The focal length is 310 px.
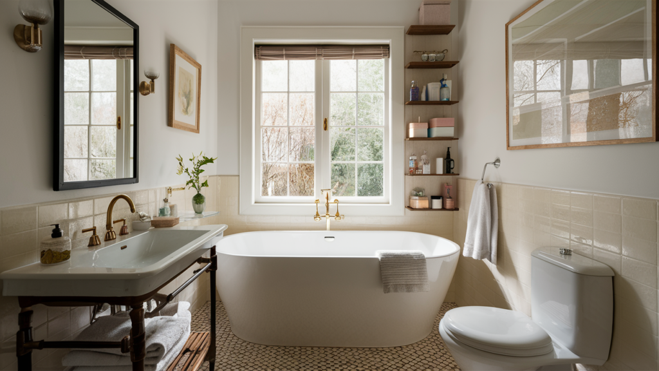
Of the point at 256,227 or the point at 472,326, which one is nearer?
the point at 472,326

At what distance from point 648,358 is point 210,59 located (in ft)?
11.0

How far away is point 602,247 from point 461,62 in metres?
1.97

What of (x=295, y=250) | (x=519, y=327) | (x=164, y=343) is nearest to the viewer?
(x=164, y=343)

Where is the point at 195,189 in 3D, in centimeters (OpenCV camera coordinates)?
(-109, 3, 255)

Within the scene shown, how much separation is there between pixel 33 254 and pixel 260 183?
1927 mm

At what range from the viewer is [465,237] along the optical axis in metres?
2.43

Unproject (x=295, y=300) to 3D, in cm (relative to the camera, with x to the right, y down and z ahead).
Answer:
(-22, 74, 203)

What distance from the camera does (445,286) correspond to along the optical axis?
214 centimetres

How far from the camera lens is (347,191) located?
10.2 ft

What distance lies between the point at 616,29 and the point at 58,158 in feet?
7.85

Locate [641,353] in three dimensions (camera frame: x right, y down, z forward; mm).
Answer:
(1251, 674, 1259)

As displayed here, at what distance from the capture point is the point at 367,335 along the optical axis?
83.3 inches

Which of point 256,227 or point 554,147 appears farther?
point 256,227

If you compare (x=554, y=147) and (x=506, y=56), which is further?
(x=506, y=56)

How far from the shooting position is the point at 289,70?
305 cm

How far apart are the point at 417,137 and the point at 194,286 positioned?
7.57 feet

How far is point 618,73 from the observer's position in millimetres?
1350

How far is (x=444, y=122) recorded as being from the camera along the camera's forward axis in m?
2.79

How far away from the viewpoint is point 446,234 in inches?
116

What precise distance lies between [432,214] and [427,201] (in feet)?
0.59

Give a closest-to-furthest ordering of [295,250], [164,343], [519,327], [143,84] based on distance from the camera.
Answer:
[164,343], [519,327], [143,84], [295,250]

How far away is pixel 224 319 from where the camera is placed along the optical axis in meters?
2.53
